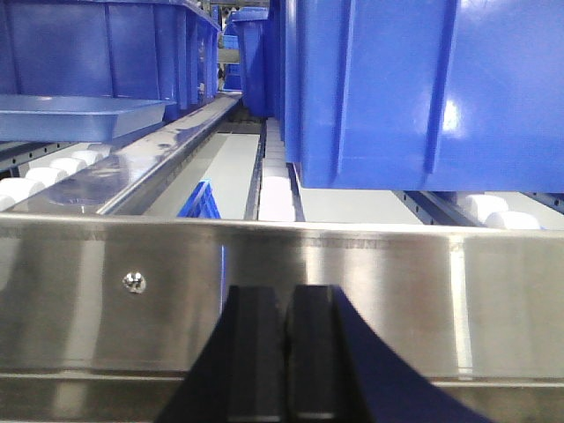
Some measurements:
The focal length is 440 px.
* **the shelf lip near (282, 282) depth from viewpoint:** 18.7 centimetres
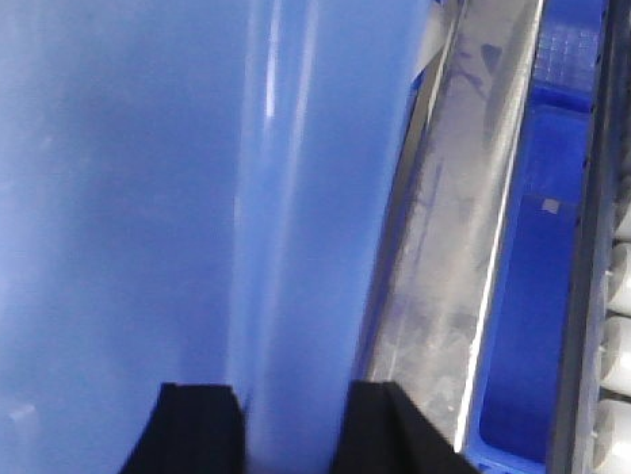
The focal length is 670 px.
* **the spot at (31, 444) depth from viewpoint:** 17.3 centimetres
